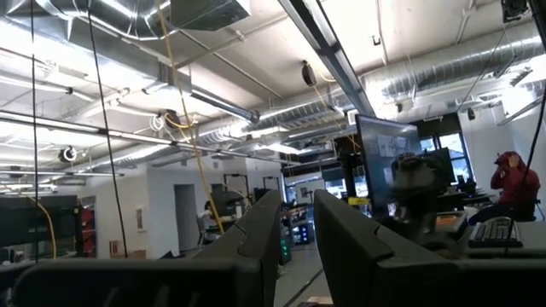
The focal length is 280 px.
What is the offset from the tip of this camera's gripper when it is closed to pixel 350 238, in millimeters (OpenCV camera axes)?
(9, 2, -39)

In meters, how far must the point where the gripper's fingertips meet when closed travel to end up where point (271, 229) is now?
0.04

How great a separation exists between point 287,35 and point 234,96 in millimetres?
1650

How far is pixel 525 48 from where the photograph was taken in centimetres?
342.7

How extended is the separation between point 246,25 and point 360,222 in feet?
11.27

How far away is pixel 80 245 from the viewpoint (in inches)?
97.52

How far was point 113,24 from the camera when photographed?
2.25m

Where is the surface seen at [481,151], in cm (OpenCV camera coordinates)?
(390.8, -9.5, 518.1)

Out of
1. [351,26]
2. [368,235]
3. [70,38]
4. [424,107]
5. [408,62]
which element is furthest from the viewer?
[424,107]

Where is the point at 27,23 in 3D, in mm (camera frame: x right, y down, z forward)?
(-1891, -1016, 2093)

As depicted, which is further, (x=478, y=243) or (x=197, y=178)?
(x=197, y=178)

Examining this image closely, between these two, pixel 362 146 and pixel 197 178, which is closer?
pixel 362 146

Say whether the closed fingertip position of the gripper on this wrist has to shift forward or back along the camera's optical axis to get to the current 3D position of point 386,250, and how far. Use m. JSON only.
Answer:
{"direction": "back", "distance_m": 0.049}

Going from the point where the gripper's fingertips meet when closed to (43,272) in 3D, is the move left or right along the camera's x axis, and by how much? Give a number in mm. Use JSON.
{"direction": "left", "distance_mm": 40}

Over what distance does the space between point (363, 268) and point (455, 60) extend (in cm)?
450.5

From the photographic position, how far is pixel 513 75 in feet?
13.41

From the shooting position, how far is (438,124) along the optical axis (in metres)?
5.51

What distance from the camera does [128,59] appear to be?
2862 millimetres

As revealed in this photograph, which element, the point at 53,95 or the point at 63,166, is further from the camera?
the point at 63,166

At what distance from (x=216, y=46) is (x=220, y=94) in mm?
1188

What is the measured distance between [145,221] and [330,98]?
14.968ft

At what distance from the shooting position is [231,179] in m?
5.89

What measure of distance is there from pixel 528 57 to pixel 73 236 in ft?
18.33

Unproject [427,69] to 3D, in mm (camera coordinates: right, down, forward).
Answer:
(2108, -1201, 3788)

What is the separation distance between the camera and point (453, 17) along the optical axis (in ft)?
10.71

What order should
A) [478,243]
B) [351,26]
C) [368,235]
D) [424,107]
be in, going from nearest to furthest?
1. [368,235]
2. [478,243]
3. [351,26]
4. [424,107]

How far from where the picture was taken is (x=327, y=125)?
18.187 feet
